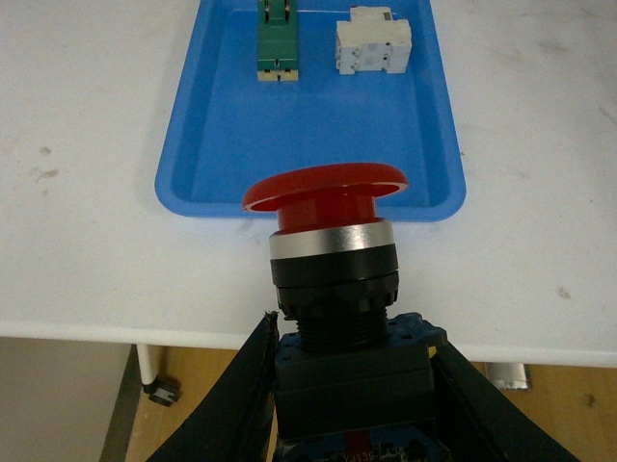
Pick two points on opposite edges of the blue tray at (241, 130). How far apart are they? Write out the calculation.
Actual size: about 26.3 cm
Opposite edges: (173, 110), (450, 110)
Apparent size = 450 - 173 = 277 px
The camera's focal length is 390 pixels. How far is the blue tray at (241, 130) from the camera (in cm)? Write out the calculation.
Depth = focal length * actual size / apparent size = 390 * 26.3 / 277 = 37.0 cm
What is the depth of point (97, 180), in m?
0.368
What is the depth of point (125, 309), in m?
0.312
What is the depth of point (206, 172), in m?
0.369
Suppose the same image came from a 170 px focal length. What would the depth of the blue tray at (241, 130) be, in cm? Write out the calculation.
Depth = focal length * actual size / apparent size = 170 * 26.3 / 277 = 16.1 cm
